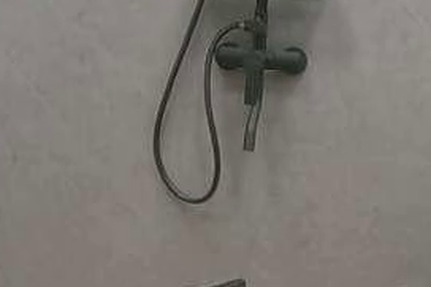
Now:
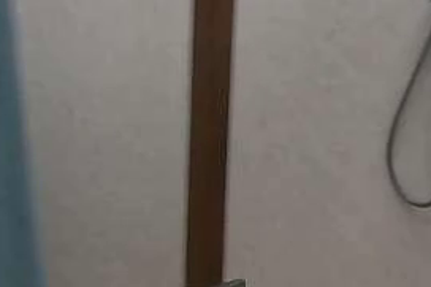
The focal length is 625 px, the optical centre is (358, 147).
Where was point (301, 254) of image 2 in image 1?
[63, 264]
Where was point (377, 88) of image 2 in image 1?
[138, 74]
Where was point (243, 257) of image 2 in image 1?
out of view
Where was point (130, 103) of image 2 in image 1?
out of view
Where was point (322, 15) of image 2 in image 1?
out of view
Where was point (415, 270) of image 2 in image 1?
[193, 270]
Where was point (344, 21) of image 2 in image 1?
[95, 0]
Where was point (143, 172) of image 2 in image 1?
out of view
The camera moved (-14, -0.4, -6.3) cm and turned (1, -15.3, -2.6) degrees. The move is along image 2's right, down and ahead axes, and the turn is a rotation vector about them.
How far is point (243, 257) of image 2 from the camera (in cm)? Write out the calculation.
Match in image 1: out of view, so can't triangulate
Depth by eye ~ 157.9 cm
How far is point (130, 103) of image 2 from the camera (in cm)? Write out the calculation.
Match in image 1: out of view, so can't triangulate
Depth by eye ~ 163.3 cm
